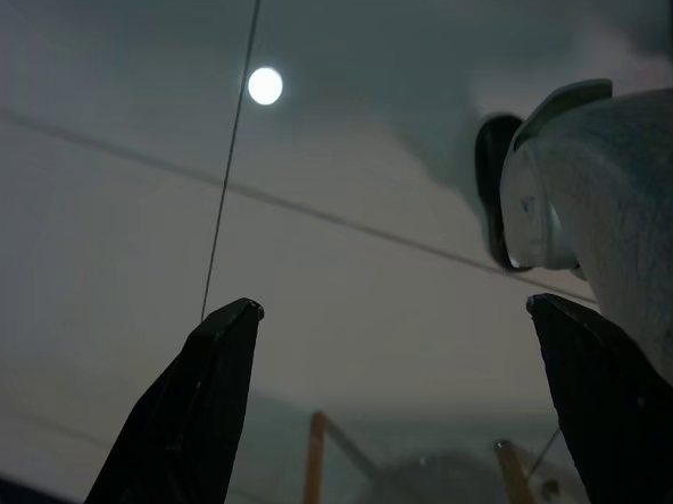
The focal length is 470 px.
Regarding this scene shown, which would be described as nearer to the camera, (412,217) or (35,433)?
(412,217)

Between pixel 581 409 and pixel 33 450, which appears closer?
pixel 581 409

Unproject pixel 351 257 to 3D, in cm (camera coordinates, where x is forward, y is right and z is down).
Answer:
(67.8, 2.3, 0.7)

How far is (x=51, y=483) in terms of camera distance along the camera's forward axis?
97.4 centimetres

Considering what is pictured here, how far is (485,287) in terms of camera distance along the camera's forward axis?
0.668m

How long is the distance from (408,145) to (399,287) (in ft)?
0.683

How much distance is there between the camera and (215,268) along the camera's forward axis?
725mm

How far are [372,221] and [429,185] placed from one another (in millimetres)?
94

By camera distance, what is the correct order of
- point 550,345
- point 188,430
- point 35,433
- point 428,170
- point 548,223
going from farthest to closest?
point 35,433, point 428,170, point 548,223, point 550,345, point 188,430

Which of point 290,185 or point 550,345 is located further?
point 290,185

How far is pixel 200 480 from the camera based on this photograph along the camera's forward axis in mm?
75

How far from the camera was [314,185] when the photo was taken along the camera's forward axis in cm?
65.1

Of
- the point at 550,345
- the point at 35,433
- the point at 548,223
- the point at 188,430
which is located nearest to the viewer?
the point at 188,430

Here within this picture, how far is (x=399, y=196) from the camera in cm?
64.0

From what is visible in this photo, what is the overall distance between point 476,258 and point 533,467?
1.384ft

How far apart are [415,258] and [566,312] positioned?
0.579 metres

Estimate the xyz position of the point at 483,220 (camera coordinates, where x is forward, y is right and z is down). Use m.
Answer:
(0.641, 0.207, -0.045)

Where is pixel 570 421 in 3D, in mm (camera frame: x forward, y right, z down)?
(91, 47, 34)

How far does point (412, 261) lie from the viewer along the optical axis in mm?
669

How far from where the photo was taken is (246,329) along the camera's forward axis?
0.333 feet

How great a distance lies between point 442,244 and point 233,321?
1.933 feet

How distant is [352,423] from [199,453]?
77.0 centimetres

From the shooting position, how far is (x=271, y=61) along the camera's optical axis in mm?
606
